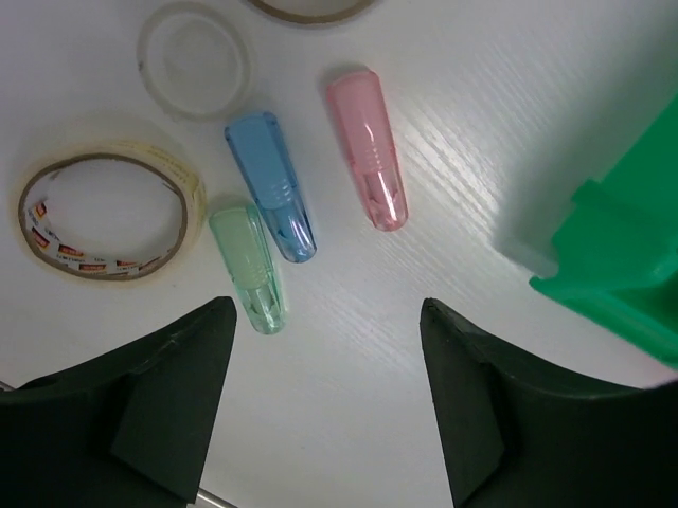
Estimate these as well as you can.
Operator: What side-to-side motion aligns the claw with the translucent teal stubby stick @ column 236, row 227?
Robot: 2.0 inches to the left or so.
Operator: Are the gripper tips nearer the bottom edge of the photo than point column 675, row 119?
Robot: Yes.
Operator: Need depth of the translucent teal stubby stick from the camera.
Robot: Depth: 8.6 inches.
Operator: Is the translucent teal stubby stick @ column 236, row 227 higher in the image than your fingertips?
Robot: Yes.
